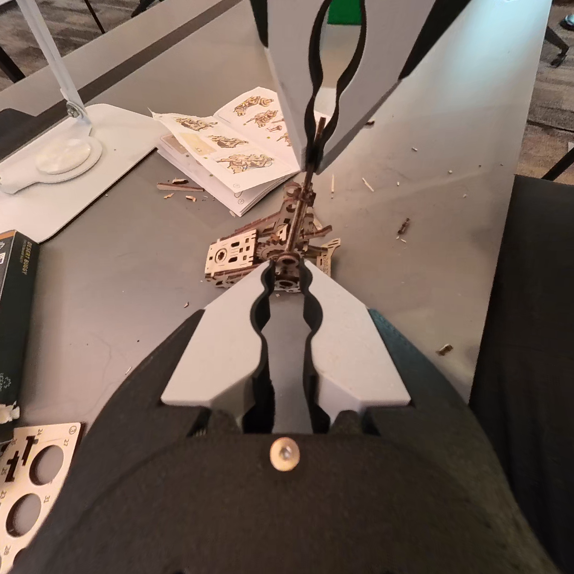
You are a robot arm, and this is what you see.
> Between the single round silver screw at (285, 454) and the spot at pixel (433, 358), which is further from where the shot was taken?
The spot at pixel (433, 358).
> Give me the depth of the spot at pixel (127, 412).
Approx. 6.0 cm.
> How far is the spot at pixel (76, 28) from where the picture was taken?
Approx. 242.4 cm.
> Can you measure the single round silver screw at (285, 454) to the spot at pixel (558, 432)?
Approx. 19.6 cm.
> Between the spot at pixel (76, 28) and the spot at pixel (452, 352), what's the distance?
Approx. 413.7 cm.
> distance from camera to the spot at pixel (245, 70)?
Approx. 38.0 cm.
> Estimate the camera's range to the spot at pixel (505, 178).
Approx. 24.1 cm.
